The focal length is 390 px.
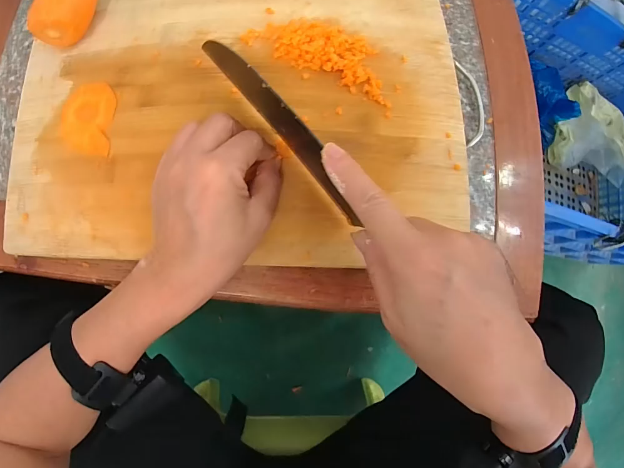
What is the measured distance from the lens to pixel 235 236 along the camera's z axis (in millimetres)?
216

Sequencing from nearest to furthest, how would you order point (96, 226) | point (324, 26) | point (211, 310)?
1. point (96, 226)
2. point (324, 26)
3. point (211, 310)

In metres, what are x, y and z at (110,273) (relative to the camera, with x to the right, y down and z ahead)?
(-0.157, 0.030, 0.271)

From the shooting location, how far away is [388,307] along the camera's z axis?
0.186 metres

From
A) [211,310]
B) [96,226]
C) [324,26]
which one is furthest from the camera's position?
[211,310]

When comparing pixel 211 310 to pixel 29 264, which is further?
pixel 211 310

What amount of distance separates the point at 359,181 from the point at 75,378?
0.680 feet

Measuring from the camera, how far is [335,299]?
0.291m

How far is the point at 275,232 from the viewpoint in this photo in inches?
10.54

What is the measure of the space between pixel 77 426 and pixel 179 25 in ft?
1.056

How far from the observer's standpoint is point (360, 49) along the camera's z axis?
281mm

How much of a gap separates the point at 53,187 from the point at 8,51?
182 millimetres

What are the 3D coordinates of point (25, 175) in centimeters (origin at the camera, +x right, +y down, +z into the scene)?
(-22.7, -5.3, 24.6)

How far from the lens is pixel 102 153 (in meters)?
0.256

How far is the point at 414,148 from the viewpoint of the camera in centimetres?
28.3

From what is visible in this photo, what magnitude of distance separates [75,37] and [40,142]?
0.094m

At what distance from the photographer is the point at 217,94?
0.878 ft

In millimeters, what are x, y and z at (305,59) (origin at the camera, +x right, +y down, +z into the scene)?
(0, -133, 276)

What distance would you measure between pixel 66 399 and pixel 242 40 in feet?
0.963

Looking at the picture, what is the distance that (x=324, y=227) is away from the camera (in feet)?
0.891

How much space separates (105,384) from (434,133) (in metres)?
0.298
